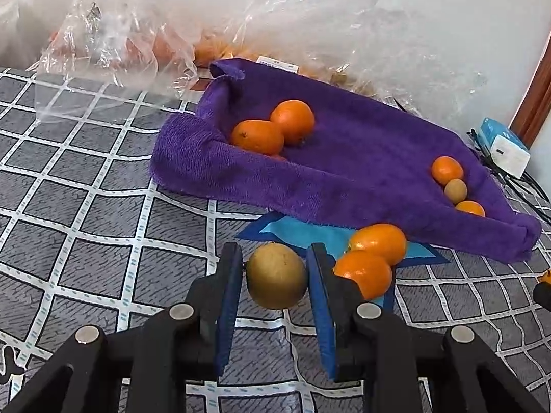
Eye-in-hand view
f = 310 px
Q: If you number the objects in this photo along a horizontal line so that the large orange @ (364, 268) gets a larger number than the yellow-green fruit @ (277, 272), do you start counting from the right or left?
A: left
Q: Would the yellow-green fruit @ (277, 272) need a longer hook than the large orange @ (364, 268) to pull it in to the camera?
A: no
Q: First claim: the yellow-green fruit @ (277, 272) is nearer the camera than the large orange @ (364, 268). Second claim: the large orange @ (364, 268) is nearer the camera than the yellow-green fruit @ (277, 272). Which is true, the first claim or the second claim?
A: the first claim
